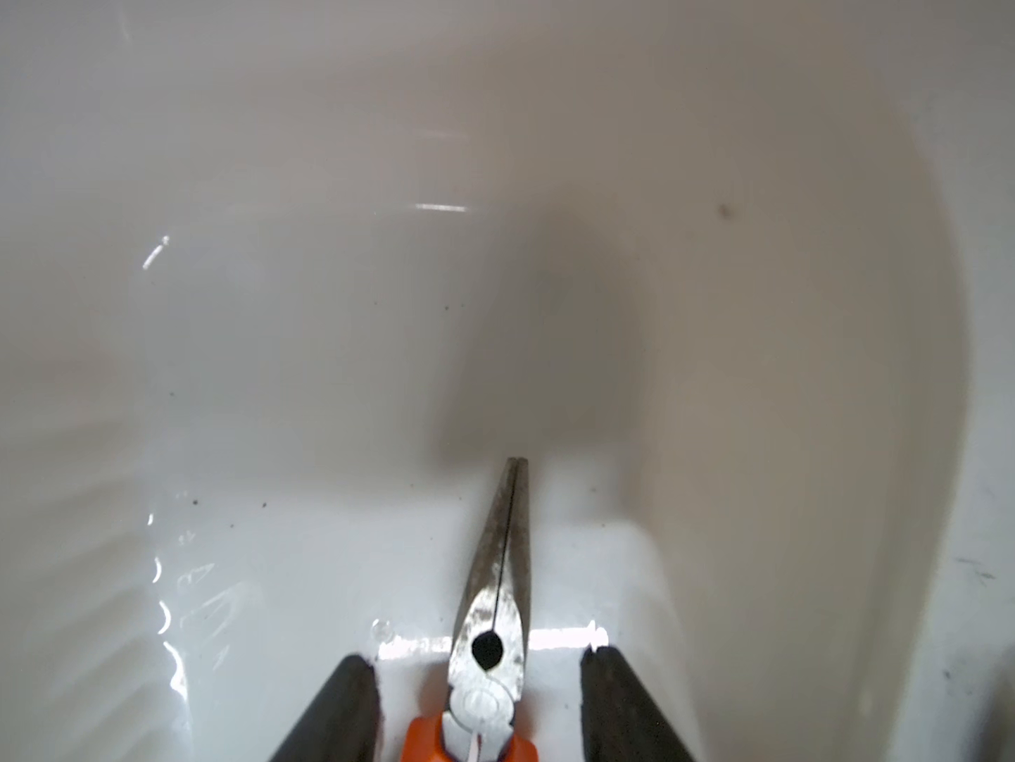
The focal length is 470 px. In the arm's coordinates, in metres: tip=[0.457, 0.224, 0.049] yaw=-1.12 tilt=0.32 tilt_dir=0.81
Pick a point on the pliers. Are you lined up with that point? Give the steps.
Pliers: pixel (490, 622)
Spot straight below the gripper: (478, 630)
Offset right in the picture: about 0.002 m
Offset up in the picture: about 0.002 m
Picture right, in the arm's axes = (cos(yaw), sin(yaw)) = (cos(-1.12), sin(-1.12)) = (0.436, -0.900)
Picture up, in the arm's axes = (-sin(yaw), cos(yaw)) = (0.900, 0.436)
Move = offset right * picture right + offset up * picture up = 0.002 * (0.436, -0.900) + 0.002 * (0.900, 0.436) = (0.003, -0.001) m
New position = tip + move = (0.457, 0.224) + (0.003, -0.001) = (0.460, 0.223) m
Length of the move = sqrt(0.003^2 + (-0.001)^2) = 0.003 m
Lined up (within 0.02 m)? 0.003 < 0.02, so yes
